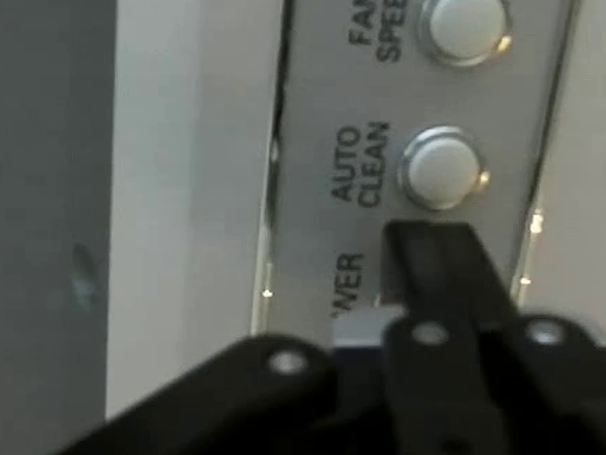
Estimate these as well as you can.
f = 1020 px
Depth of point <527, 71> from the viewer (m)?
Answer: approximately 0.167 meters
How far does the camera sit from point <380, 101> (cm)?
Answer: approximately 16.5 centimeters
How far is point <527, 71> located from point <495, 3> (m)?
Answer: approximately 0.014 meters
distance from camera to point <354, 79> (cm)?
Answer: approximately 16.3 centimeters
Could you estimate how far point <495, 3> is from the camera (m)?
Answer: approximately 0.159 meters
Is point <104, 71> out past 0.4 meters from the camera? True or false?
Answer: false
